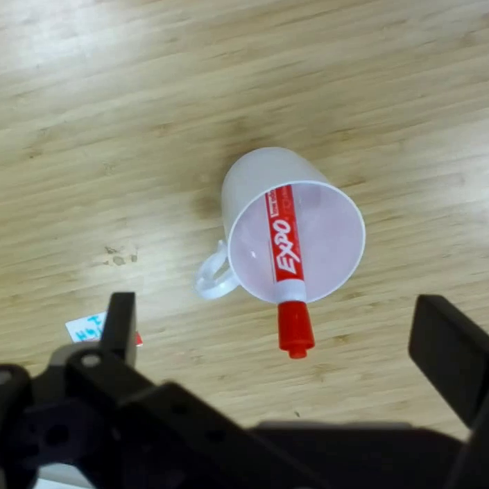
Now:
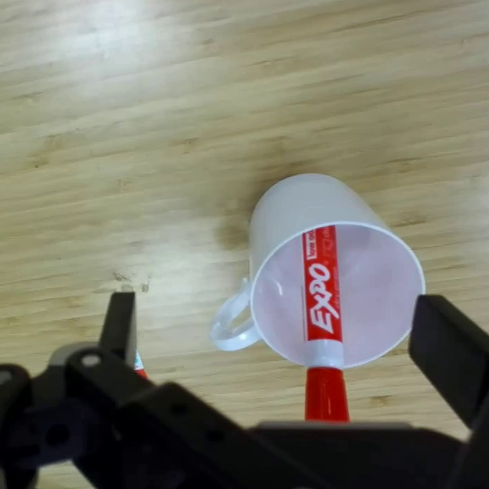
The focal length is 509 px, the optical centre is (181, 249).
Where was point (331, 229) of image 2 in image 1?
[288, 188]
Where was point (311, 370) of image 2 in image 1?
[280, 305]
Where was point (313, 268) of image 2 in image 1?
[276, 223]
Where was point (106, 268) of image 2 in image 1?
[98, 243]
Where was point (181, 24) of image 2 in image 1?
[149, 26]
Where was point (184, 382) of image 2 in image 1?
[173, 339]
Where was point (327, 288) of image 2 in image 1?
[289, 239]
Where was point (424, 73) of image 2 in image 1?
[354, 56]
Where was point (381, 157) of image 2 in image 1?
[325, 129]
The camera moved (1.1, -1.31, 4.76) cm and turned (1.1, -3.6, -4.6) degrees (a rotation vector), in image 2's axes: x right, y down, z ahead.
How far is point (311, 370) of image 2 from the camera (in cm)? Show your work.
Match in image 1: (280, 305)
Lens distortion: small
With the camera's turn undone = (280, 305) rotated by (-1.1, 3.6, 4.6) degrees = (309, 325)
Shift in y = 325 - 370 = -45 px
Pixels from centre = 325 - 249 = 76 px
Depth = (focal length × move down - pixels from centre × move ahead) / shift = (509 × (-1.31) - 76 × 4.76) / (-45) = (-666.79 - 361.76) / (-45) = -1028.55 / (-45) = 22.9 cm
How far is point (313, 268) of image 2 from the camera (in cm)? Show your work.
Match in image 1: (276, 223)
Lens distortion: small
With the camera's turn undone = (276, 223) rotated by (-1.1, 3.6, 4.6) degrees = (311, 242)
Shift in y = 242 - 268 = -26 px
Pixels from centre = 242 - 249 = -7 px
Depth = (focal length × move down - pixels from centre × move ahead) / shift = (509 × (-1.31) - (-7) × 4.76) / (-26) = (-666.79 - (-33.32)) / (-26) = -633.47 / (-26) = 24.4 cm
